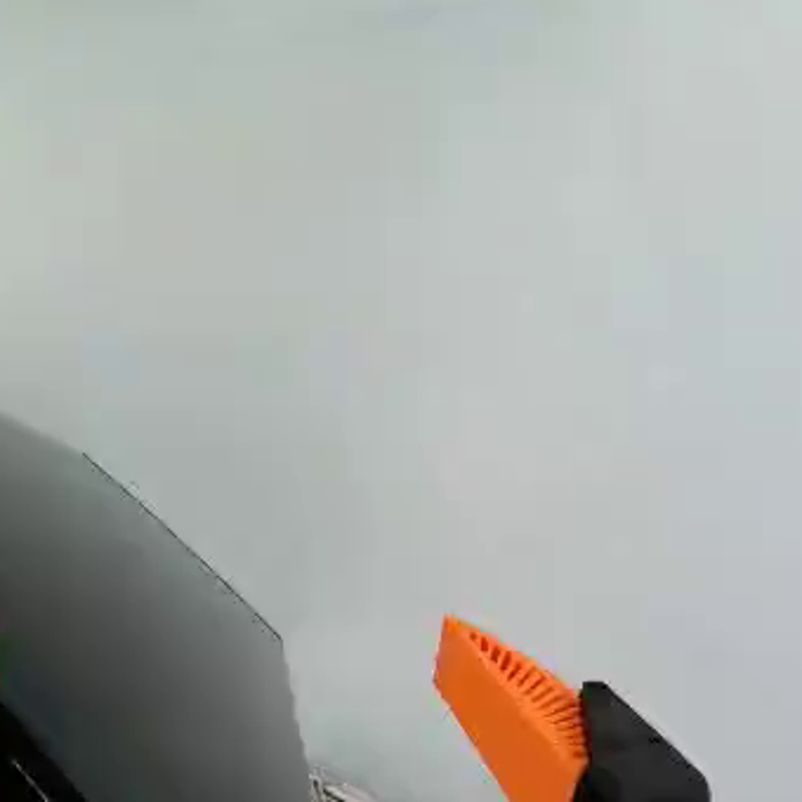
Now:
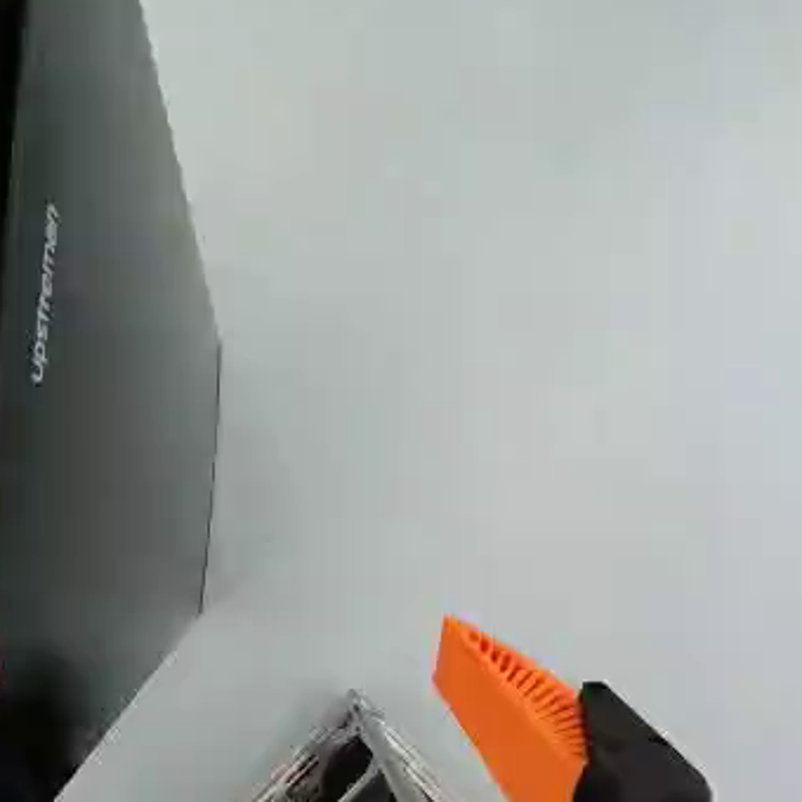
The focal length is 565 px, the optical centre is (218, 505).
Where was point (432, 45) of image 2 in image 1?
[212, 129]
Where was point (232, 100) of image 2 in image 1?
[42, 229]
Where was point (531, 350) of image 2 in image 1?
[384, 386]
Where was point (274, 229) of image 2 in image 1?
[114, 339]
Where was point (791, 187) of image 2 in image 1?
[581, 164]
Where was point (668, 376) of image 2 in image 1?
[518, 374]
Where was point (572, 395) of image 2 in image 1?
[434, 418]
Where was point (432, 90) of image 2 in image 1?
[224, 171]
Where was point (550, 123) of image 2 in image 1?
[341, 171]
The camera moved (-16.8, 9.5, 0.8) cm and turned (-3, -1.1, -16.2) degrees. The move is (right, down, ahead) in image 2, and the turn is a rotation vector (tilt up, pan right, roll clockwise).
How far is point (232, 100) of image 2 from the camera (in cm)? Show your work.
Same point in image 1: (42, 229)
Lens distortion: small
With the camera's turn undone = (42, 229) rotated by (3, 1.1, 16.2) degrees = (139, 155)
Disparity in x = 139 - 232 = -93 px
Pixels from centre = 139 - 218 = -79 px
Depth = (focal length * move right - pixels from centre * move ahead) / disparity = (565 * (-16.8) - (-79) * 0.8) / (-93) = (-9492 - (-63.2)) / (-93) = -9428.8 / (-93) = 101.4 cm
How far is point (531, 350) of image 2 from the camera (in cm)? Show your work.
Same point in image 1: (384, 386)
Lens distortion: small
With the camera's turn undone = (384, 386) rotated by (3, 1.1, 16.2) degrees = (429, 408)
Disparity in x = 429 - 531 = -102 px
Pixels from centre = 429 - 218 = 211 px
Depth = (focal length * move right - pixels from centre * move ahead) / disparity = (565 * (-16.8) - 211 * 0.8) / (-102) = (-9492 - 168.8) / (-102) = -9660.8 / (-102) = 94.7 cm
